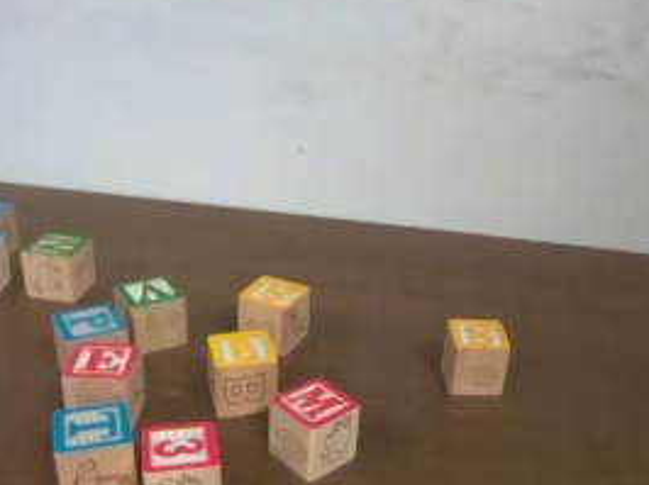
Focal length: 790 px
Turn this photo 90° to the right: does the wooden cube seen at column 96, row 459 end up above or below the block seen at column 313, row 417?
above
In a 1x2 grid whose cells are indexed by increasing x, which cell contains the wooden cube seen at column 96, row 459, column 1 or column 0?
column 0
